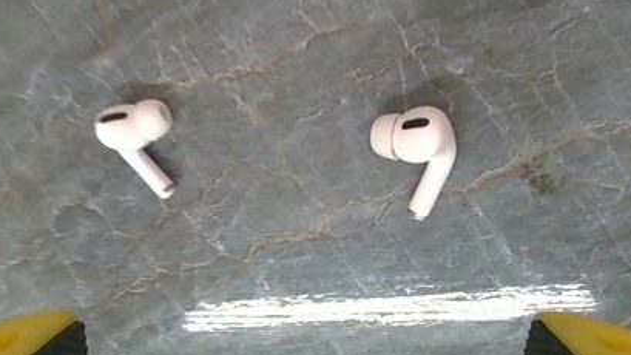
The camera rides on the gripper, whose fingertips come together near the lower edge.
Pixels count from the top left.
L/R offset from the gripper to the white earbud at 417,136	Right: 0.03 m.
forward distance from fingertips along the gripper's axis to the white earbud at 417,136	0.07 m.
